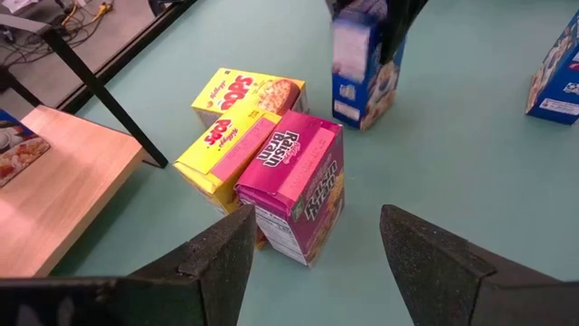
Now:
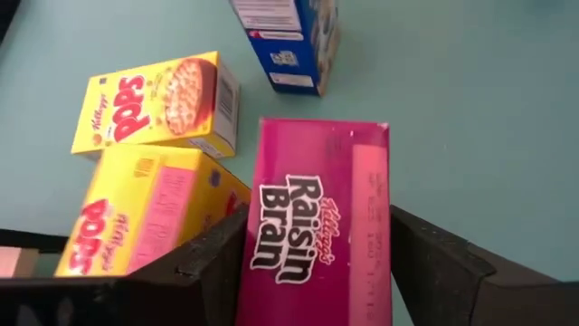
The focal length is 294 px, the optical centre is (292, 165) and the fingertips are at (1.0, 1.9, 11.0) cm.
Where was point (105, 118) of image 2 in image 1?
[219, 94]
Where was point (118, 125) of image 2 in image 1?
[226, 101]
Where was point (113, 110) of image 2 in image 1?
[226, 91]
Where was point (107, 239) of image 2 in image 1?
[225, 135]
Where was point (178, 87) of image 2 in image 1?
[272, 93]
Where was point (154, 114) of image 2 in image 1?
[250, 103]
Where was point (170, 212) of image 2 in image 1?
[258, 136]
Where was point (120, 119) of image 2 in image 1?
[228, 98]
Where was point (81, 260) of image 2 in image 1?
[210, 139]
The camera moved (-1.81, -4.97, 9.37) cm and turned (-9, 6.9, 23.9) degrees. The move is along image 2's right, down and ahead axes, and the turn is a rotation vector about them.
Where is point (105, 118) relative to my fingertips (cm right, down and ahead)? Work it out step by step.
Match in image 1: (219, 94)
Lens distortion: small
Corrected for the turn = (219, 94) rotated by (9, -6.9, -23.9) degrees = (142, 87)
Disparity in x = 142 - 105 = 37 px
Pixels from centre = 142 - 292 = -150 px
Depth = (focal length * move right - pixels from centre * move ahead) / disparity = (294 * (-1.81) - (-150) * 9.37) / 37 = (-532.14 - (-1405.5)) / 37 = 873.36 / 37 = 23.6 cm
Right of the camera ≈ -15.1 cm
Down from the camera ≈ -3.9 cm
Offset = (right, down, depth) - fingertips = (-15.1, -3.9, 23.6) - (1.0, 1.9, 11.0) = (-16.1, -5.8, 12.6) cm
Between the fingers? no
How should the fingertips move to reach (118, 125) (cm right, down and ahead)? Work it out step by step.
Match in image 1: (226, 101)
Lens distortion: small
Corrected for the turn = (226, 101) rotated by (9, -6.9, -23.9) degrees = (153, 91)
Disparity in x = 153 - 118 = 35 px
Pixels from centre = 153 - 292 = -139 px
Depth = (focal length * move right - pixels from centre * move ahead) / disparity = (294 * (-1.81) - (-139) * 9.37) / 35 = (-532.14 - (-1302.43)) / 35 = 770.29 / 35 = 22.0 cm
Right of the camera = (x - centre x) * depth / focal length = (118 - 292) * 22.0 / 294 = -13.0 cm
Down from the camera = (y - centre y) * depth / focal length = (125 - 165) * 22.0 / 294 = -3.0 cm
Offset = (right, down, depth) - fingertips = (-13.0, -3.0, 22.0) - (1.0, 1.9, 11.0) = (-14.0, -4.9, 11.0) cm
Between the fingers? no
